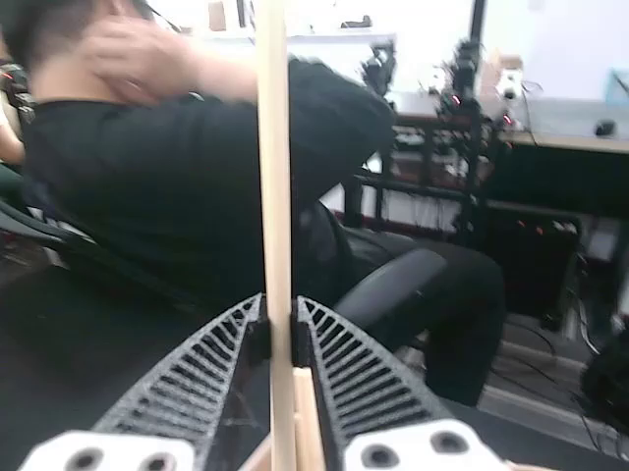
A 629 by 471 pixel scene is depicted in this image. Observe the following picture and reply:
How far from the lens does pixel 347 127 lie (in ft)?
1.463

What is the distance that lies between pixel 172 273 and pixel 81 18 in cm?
28.8

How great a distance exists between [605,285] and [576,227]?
0.277 meters

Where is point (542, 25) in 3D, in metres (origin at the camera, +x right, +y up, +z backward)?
(0.750, 0.658, -1.439)

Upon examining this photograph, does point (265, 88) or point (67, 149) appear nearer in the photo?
point (265, 88)

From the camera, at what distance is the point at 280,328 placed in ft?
0.409

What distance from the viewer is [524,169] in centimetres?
124.6

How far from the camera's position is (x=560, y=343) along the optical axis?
3.909ft

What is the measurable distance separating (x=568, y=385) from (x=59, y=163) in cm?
115.8

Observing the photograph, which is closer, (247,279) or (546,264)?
(247,279)

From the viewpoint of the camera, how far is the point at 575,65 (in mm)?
1453

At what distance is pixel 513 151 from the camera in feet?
4.030

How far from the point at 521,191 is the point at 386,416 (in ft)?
4.407

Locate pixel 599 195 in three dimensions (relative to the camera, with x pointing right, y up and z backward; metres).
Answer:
(0.801, 0.092, -1.238)

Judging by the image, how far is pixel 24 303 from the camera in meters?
0.509

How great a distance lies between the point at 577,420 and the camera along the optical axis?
984 mm

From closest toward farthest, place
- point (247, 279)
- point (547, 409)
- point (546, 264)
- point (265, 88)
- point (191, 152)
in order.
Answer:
point (265, 88)
point (191, 152)
point (247, 279)
point (547, 409)
point (546, 264)

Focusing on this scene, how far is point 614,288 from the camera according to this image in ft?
4.289

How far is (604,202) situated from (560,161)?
180mm

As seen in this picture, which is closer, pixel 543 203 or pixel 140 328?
pixel 140 328

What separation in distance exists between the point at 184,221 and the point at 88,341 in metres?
0.153

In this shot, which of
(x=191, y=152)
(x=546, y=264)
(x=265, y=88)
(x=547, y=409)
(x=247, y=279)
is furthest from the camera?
(x=546, y=264)

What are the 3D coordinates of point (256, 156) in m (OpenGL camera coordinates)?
(-0.050, 0.069, -0.423)
